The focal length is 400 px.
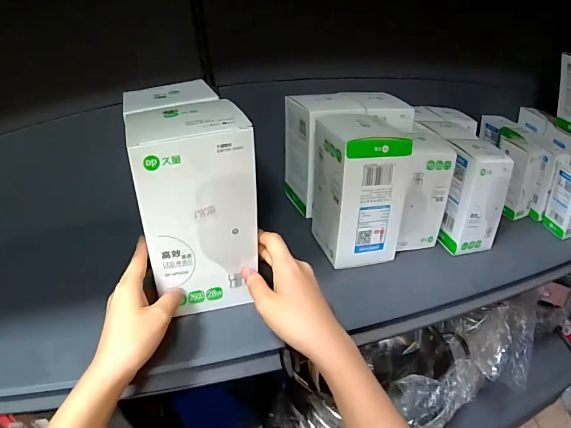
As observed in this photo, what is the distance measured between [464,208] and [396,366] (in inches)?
11.47

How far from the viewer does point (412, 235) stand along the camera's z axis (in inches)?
19.78

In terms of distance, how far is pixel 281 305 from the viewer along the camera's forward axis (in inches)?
13.07

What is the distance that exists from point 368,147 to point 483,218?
0.210m

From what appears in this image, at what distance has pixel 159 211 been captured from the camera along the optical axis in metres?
0.328

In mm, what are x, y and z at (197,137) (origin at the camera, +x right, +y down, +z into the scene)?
(-69, -62, 315)

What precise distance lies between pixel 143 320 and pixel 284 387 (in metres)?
0.343

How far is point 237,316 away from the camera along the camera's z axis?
1.287 ft

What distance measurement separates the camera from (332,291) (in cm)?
45.4

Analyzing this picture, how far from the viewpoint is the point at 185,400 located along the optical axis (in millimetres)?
475

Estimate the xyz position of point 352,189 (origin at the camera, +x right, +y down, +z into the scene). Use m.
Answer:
(0.072, -0.027, 0.425)

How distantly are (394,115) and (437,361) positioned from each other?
0.377m

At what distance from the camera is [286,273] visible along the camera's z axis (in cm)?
33.8

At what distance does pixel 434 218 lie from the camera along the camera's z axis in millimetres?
500

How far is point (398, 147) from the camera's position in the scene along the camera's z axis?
1.363 ft

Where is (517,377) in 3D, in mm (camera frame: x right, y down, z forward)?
(411, 241, 551)
